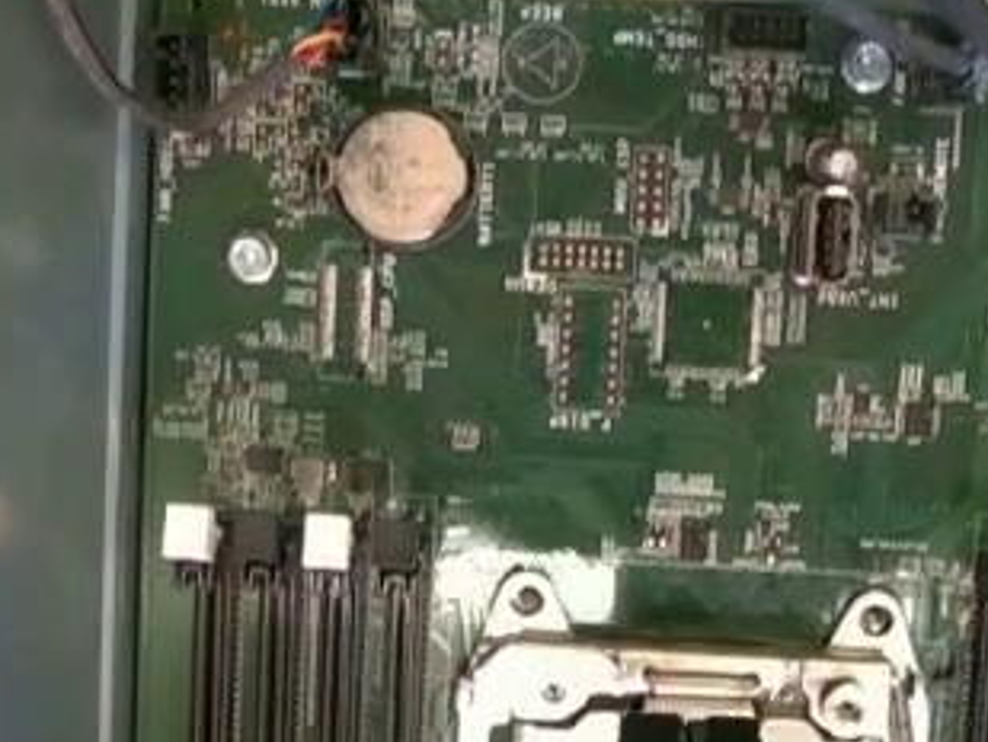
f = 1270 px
The round coin battery at column 404, row 180 lies at roughly 7.6 inches from the camera.
The width across the round coin battery at column 404, row 180 works out to 0.8 inches.
The range from the camera to the green motherboard at column 724, row 337 is 7.9 inches.
Straight-line distance, the green motherboard at column 724, row 337 to the round coin battery at column 404, row 180: 2.2 inches.
